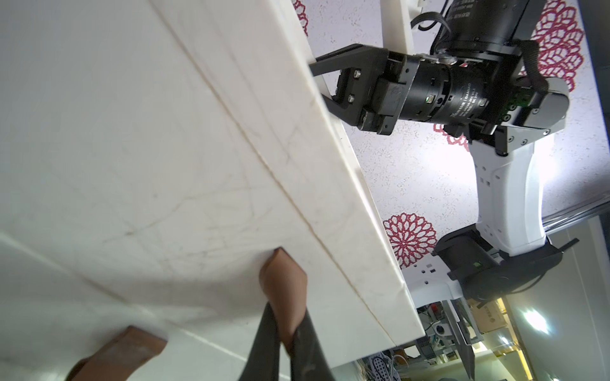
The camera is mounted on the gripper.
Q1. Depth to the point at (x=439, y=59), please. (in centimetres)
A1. That's 21.7 centimetres.

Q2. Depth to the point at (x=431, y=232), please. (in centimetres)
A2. That's 73.6 centimetres.

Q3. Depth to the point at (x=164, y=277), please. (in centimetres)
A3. That's 7.4 centimetres.

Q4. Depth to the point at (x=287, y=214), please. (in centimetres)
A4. That's 7.1 centimetres.

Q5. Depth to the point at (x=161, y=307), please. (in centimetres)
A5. That's 8.2 centimetres.

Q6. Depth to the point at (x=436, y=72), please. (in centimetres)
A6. That's 20.4 centimetres.

